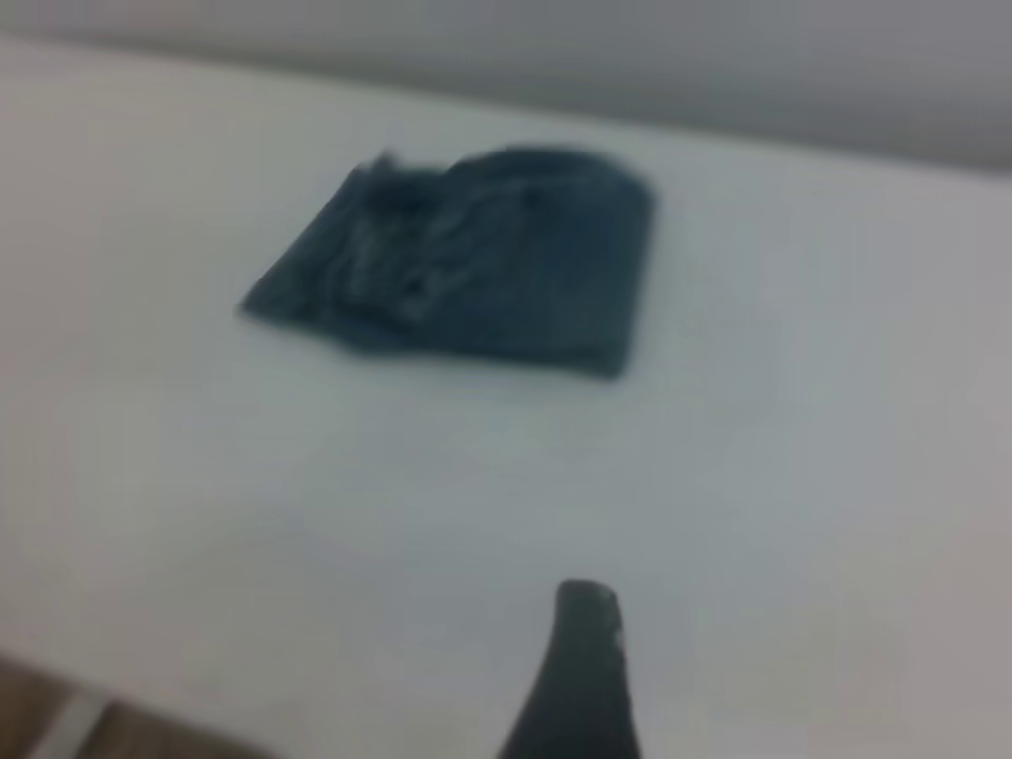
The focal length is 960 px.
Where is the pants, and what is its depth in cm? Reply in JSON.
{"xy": [476, 261], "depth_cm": 68.2}
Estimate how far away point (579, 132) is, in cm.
83.6
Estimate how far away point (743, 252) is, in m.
0.717
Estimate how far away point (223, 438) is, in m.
0.654
